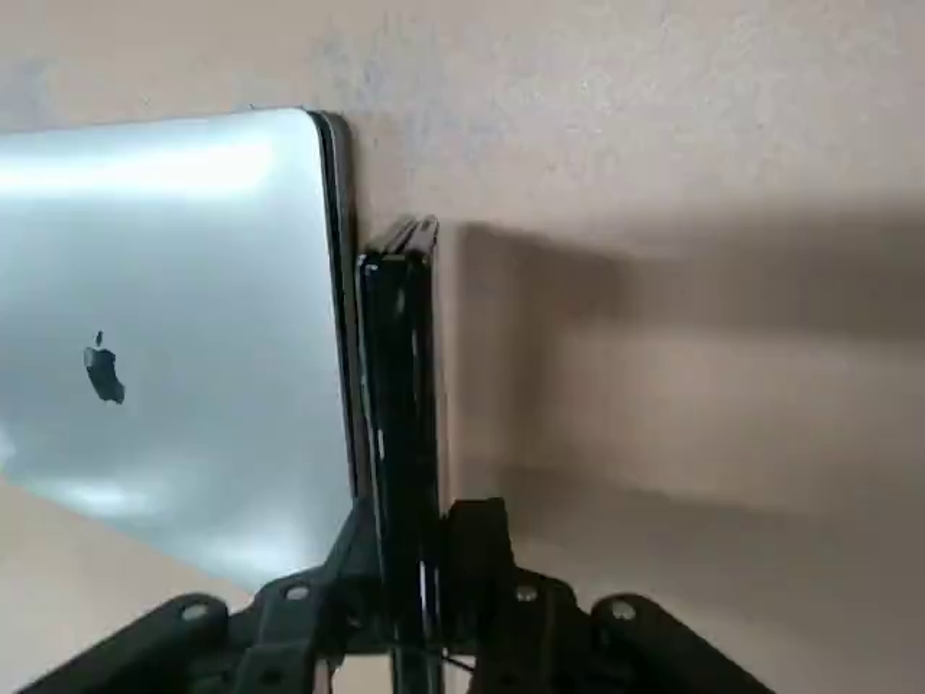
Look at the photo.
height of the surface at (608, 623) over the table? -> Its height is 7.6 cm.
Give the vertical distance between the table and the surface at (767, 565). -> Its height is 0.0 cm.
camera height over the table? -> It's 15.5 cm up.
